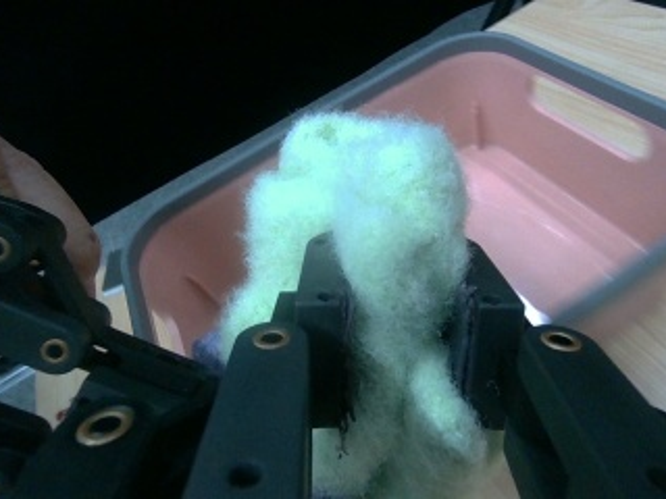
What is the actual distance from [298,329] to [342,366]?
1.1 centimetres

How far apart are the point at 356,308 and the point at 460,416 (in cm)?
2.5

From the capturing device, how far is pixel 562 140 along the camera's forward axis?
270mm

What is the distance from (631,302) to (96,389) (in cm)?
21.4

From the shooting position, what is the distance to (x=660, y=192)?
22.2 cm

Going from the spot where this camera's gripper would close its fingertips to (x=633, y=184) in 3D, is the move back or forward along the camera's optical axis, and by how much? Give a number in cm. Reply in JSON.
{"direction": "forward", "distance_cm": 12.4}

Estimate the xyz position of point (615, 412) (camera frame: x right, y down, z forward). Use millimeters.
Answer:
(34, 20, 54)

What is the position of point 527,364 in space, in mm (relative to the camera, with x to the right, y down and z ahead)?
(29, 17, 67)

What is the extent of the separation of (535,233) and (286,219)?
234mm

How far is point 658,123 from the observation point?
0.21 meters

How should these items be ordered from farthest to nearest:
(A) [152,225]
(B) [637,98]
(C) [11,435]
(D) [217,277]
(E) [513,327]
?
1. (D) [217,277]
2. (A) [152,225]
3. (B) [637,98]
4. (C) [11,435]
5. (E) [513,327]

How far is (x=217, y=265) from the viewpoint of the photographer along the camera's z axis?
0.32 metres

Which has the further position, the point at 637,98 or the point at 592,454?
the point at 637,98

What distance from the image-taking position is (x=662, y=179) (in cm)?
21.7

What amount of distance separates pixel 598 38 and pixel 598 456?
443mm

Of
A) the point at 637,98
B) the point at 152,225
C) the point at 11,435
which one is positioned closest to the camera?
the point at 11,435

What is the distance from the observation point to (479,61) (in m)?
0.29

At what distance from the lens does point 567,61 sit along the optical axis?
0.24m

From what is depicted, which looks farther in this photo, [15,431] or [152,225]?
[152,225]

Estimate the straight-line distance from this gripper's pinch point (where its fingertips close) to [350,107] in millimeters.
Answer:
205

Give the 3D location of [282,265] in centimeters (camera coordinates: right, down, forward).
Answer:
(-1.1, 0.3, 9.6)

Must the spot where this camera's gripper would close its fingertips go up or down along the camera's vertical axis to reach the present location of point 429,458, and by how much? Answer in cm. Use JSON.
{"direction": "down", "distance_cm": 2.8}

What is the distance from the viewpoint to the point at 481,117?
0.32 metres

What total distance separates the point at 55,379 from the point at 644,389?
0.38m

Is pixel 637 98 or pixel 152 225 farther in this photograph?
pixel 152 225

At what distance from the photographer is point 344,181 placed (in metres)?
0.08

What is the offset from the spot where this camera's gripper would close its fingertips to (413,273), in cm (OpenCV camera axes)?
(0.2, -0.2, -3.6)
